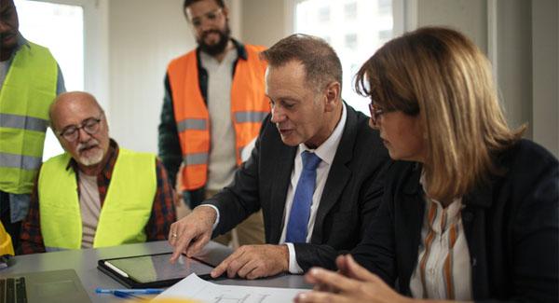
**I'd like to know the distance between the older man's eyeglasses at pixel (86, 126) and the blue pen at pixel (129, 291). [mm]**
919 mm.

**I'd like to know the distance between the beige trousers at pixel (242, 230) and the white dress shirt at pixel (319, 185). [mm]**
1079 mm.

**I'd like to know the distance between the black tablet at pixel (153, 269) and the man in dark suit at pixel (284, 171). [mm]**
435 mm.

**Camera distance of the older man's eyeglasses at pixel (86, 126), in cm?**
224.6 cm.

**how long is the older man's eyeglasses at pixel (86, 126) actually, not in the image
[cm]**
12.1 cm.

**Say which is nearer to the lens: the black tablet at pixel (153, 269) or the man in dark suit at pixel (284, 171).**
The black tablet.

